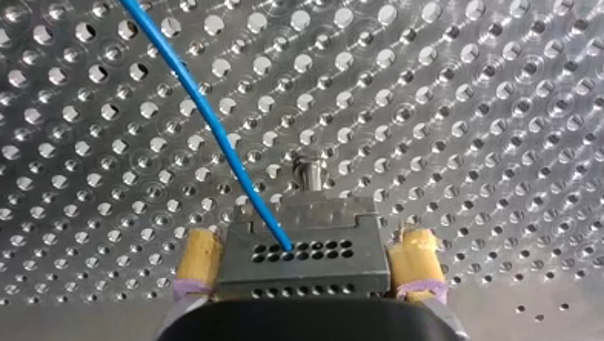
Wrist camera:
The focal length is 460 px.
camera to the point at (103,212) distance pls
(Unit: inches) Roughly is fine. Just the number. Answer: 11
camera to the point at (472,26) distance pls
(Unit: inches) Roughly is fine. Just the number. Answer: 8
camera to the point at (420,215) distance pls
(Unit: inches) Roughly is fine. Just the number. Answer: 11
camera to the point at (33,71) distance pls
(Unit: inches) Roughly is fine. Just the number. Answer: 9
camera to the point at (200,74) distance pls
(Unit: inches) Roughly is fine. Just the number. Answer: 9
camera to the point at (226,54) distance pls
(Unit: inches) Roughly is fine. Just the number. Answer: 9
